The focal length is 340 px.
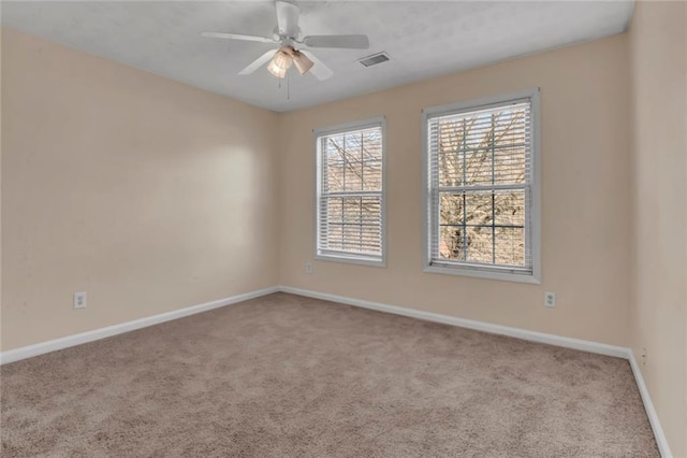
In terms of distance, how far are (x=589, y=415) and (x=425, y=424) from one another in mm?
935

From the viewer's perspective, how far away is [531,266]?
3102 mm

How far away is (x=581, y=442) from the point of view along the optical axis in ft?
5.55

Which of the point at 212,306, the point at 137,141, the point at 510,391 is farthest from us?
the point at 212,306

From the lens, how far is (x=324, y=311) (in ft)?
13.1

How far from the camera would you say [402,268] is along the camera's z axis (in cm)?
384

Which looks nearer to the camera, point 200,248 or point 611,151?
point 611,151

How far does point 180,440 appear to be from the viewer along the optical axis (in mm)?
1695

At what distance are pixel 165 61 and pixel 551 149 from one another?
3.55 m

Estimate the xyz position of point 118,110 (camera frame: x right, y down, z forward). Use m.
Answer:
(-2.11, -1.11, 3.22)

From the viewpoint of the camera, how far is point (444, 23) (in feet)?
8.31

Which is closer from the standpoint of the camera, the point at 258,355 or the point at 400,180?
the point at 258,355

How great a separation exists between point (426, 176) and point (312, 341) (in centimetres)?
201

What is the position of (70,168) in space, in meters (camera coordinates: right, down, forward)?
(-2.33, -0.52, 2.92)

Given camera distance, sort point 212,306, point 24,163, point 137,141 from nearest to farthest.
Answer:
point 24,163
point 137,141
point 212,306

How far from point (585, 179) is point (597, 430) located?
1.90 metres

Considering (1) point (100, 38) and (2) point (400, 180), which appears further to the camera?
(2) point (400, 180)

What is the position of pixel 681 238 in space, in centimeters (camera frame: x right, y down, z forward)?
(132, 4, 134)

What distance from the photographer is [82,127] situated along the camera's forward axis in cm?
299

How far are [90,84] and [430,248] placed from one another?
356 cm

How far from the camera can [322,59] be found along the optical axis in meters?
3.16

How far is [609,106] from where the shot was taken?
8.90 feet

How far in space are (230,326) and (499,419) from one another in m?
2.54
